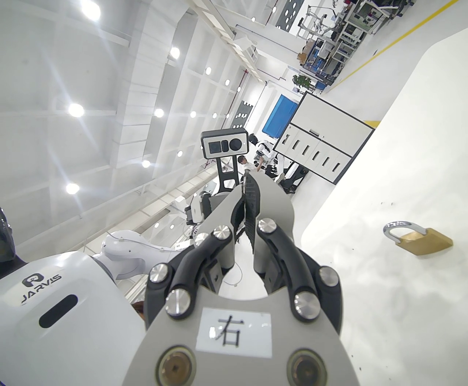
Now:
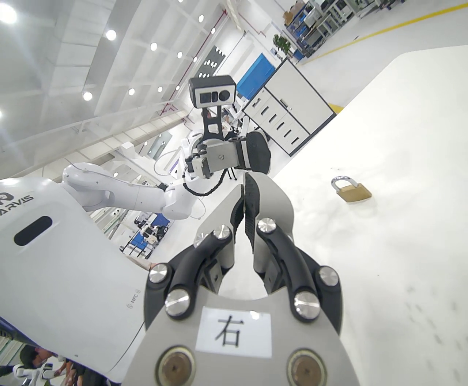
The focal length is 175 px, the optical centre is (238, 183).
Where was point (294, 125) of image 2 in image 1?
[330, 152]
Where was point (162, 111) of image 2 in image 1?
[205, 164]
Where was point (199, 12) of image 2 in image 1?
[224, 78]
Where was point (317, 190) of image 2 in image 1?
[371, 237]
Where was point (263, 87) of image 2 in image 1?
[289, 124]
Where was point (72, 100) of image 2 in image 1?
[134, 169]
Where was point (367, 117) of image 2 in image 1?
[414, 128]
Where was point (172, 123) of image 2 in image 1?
[215, 173]
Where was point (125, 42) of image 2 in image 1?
[170, 116]
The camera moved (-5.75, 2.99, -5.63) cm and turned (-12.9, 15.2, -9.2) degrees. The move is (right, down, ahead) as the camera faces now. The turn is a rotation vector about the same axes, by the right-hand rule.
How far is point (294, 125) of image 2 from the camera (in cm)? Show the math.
Same point in image 1: (330, 152)
Lens distortion: small
Corrected for the turn = (330, 152) rotated by (12.9, -15.2, 9.2) degrees = (287, 126)
Parallax in x = 287 - 294 = -7 px, too small to triangulate
Depth: about 226.5 cm
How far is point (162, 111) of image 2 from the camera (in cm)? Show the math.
Same point in image 1: (205, 164)
Lens distortion: small
Corrected for the turn = (205, 164) rotated by (12.9, -15.2, 9.2) degrees = (157, 108)
Parallax in x = 157 - 162 = -5 px, too small to triangulate
Depth: about 639.8 cm
